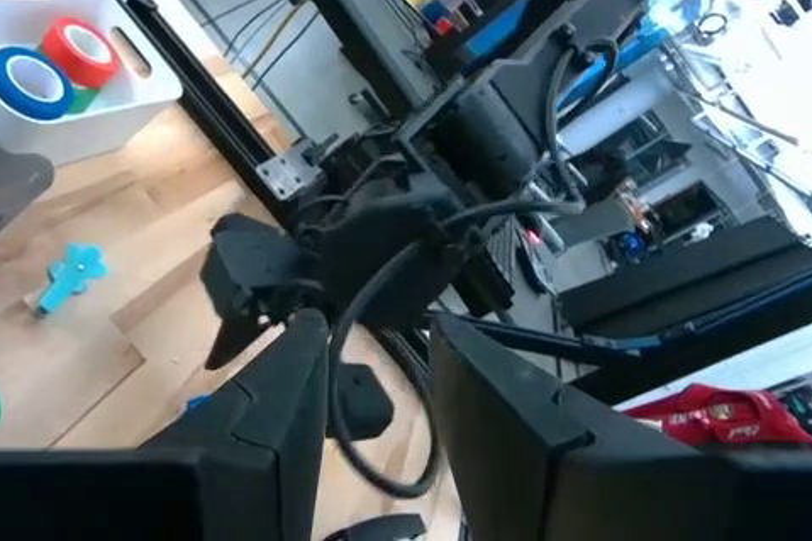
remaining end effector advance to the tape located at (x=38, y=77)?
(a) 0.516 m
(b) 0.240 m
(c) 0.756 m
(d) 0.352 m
(d) 0.352 m
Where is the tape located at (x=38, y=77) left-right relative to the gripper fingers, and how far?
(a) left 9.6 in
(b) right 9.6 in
(a) left 9.6 in
